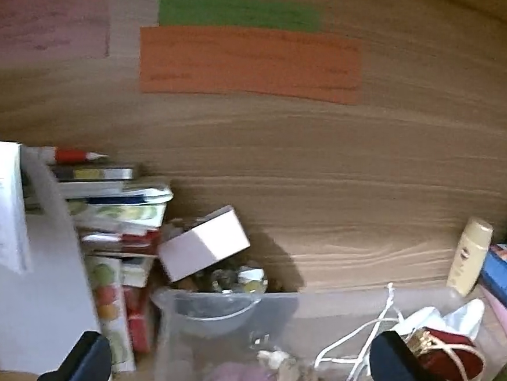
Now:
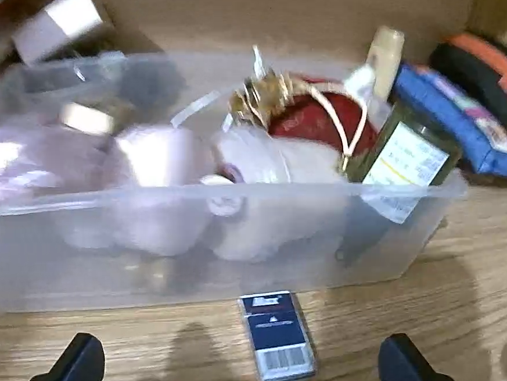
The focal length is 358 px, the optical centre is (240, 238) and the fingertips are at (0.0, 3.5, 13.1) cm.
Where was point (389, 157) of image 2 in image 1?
out of view
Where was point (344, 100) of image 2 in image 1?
[469, 355]
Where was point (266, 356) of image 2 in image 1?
out of view
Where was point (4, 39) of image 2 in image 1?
[152, 256]
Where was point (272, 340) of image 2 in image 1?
out of view
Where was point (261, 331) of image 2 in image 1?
out of view
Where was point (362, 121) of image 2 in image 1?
[481, 372]
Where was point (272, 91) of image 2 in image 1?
[415, 346]
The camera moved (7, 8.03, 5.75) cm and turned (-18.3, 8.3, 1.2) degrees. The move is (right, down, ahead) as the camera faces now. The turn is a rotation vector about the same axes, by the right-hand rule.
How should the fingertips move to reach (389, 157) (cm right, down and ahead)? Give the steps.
Same point in image 1: out of view, so can't triangulate
Depth ~ 15.2 cm
Right of the camera ~ 6.9 cm
Down from the camera ~ -3.7 cm
Offset = (right, down, depth) - fingertips = (6.9, -3.7, 15.2) - (0.0, 3.5, 13.1) = (6.9, -7.2, 2.1) cm
Between the fingers? no
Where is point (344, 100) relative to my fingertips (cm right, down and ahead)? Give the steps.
Same point in image 1: (469, 355)
Lens distortion: too large to triangulate
Depth ~ 17.7 cm
Right of the camera ~ 5.6 cm
Down from the camera ~ -7.4 cm
Offset = (right, down, depth) - fingertips = (5.6, -7.4, 17.7) - (0.0, 3.5, 13.1) = (5.6, -10.9, 4.6) cm
Between the fingers? no
